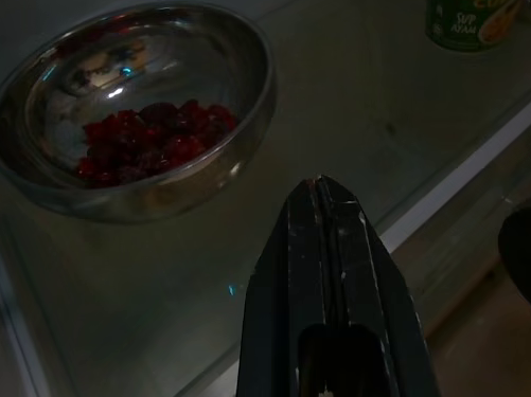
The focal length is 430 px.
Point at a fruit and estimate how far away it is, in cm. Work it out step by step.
Pixel: (134, 146)
Edge pixels: (77, 163), (229, 111)
Size in the image = √((229 - 77)² + (163 - 111)²) = 161 px
Actual size ≈ 10.3 cm
Depth = focal length × actual size / size in the image = 430 × 10.3 / 161 = 27.5 cm
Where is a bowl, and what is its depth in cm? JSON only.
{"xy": [136, 56], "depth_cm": 30.3}
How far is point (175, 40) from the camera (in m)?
0.30
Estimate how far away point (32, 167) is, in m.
0.24
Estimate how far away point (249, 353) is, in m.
0.07
